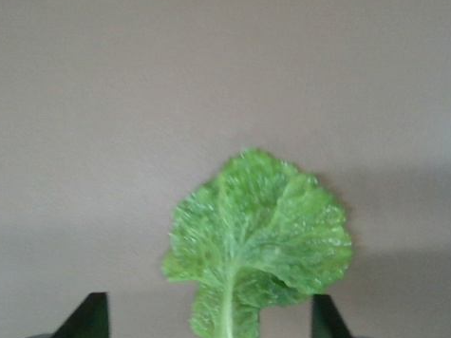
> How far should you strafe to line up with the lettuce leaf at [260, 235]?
right by 2.9 cm
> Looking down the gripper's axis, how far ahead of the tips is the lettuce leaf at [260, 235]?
8.6 cm
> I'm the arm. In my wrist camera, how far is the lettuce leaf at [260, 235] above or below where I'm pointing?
up by 1.6 cm
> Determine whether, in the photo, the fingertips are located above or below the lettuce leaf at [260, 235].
below
